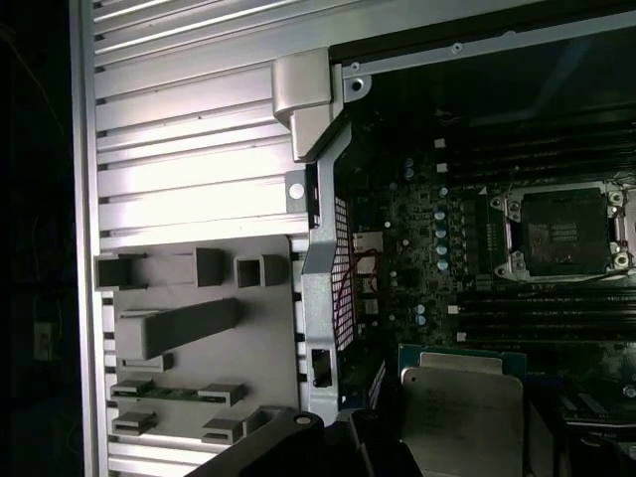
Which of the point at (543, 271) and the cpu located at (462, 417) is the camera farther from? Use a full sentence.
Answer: Of the point at (543, 271) and the cpu located at (462, 417), the more distant from the viewpoint is the point at (543, 271).
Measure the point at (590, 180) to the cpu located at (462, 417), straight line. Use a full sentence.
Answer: In the real scene, the point at (590, 180) and the cpu located at (462, 417) are separated by 211 millimetres, point to point.
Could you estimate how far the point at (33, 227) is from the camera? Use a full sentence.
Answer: The distance from the camera to the point at (33, 227) is 1583 millimetres.
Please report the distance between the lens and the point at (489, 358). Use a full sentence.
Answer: The z-distance from the camera to the point at (489, 358) is 156 millimetres.
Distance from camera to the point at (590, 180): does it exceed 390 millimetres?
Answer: no
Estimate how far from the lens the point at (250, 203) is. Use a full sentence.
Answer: Relative to the camera, the point at (250, 203) sits at a depth of 358 millimetres.
